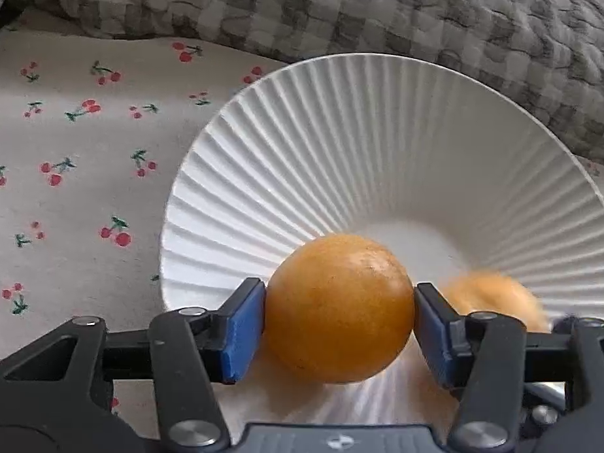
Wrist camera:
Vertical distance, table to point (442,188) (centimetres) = 1.5
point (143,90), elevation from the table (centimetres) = 0.0
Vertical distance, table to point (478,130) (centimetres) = 3.1
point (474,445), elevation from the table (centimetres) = 13.4
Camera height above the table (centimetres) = 19.5
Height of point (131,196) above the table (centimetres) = 0.0
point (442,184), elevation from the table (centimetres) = 1.6
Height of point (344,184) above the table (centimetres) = 1.6
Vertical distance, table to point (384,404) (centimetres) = 1.9
